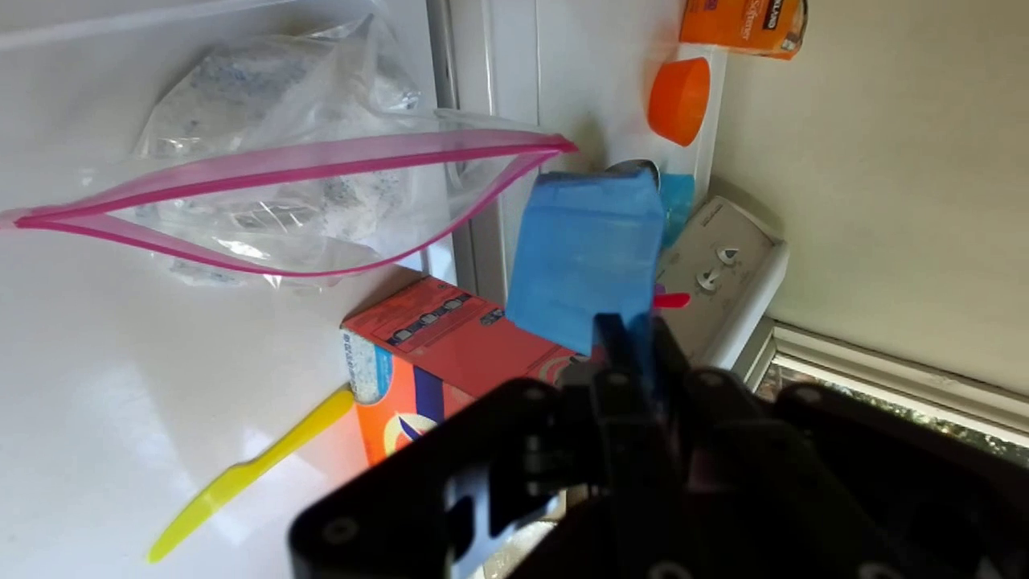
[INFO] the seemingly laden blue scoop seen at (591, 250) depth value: 0.18 m
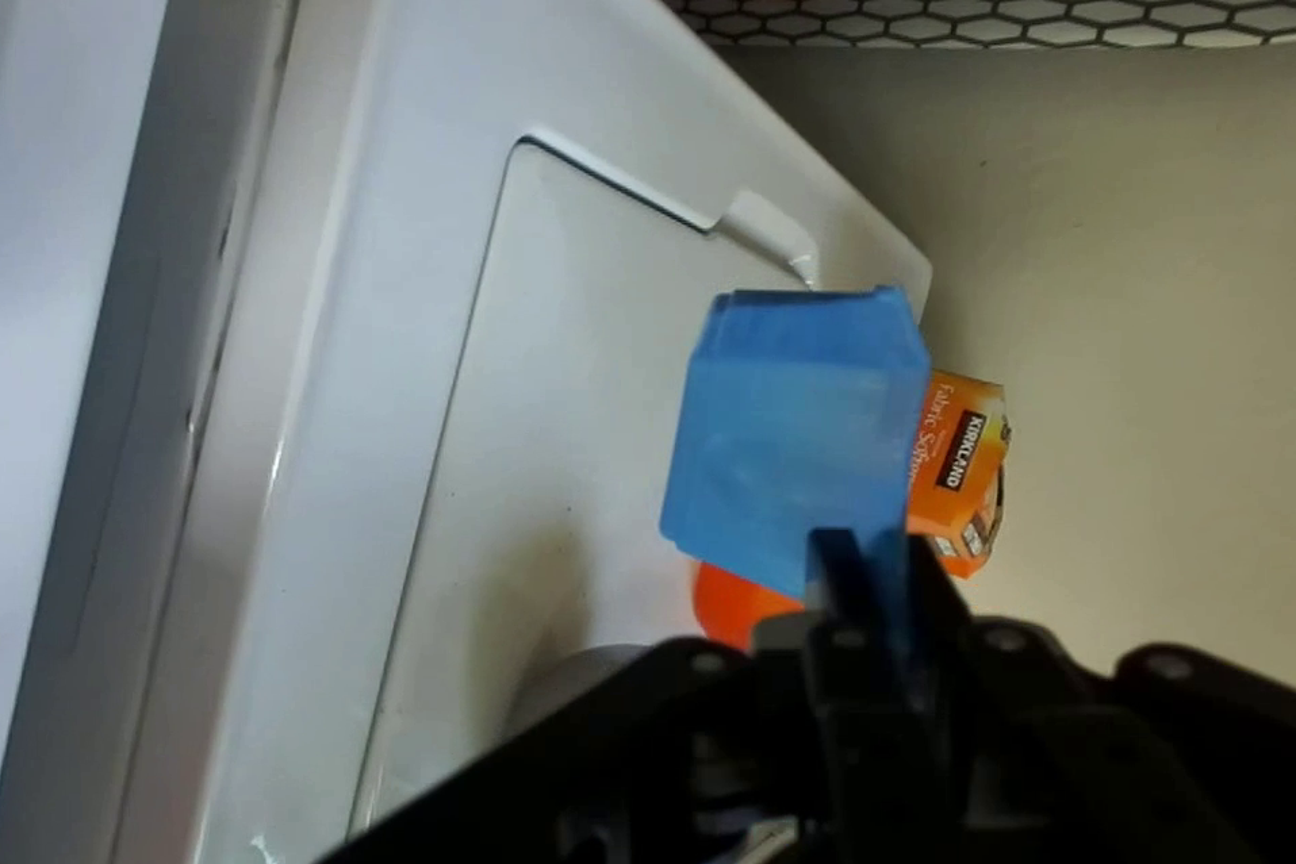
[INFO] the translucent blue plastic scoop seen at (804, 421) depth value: 0.18 m
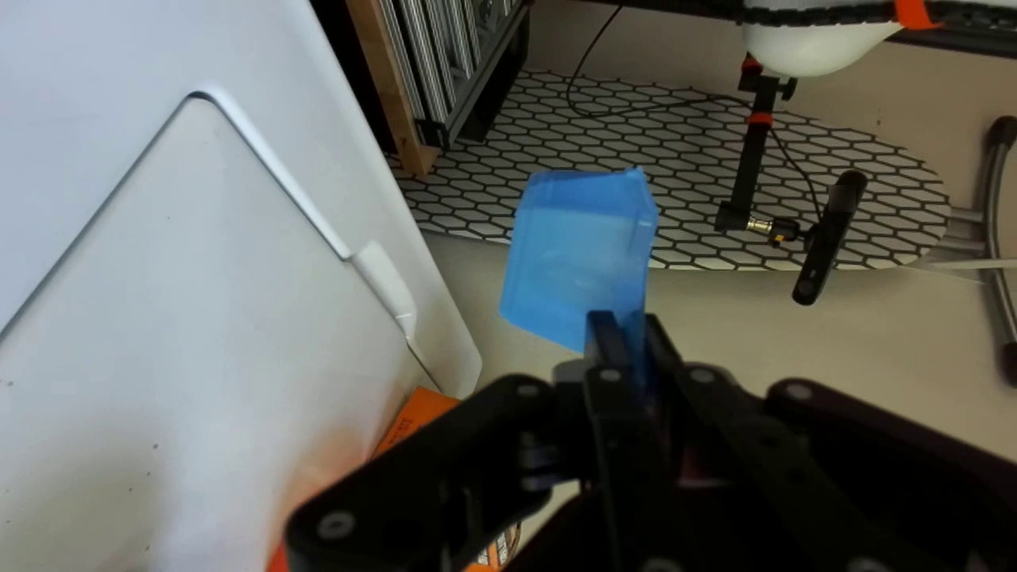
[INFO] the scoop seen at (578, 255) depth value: 0.18 m
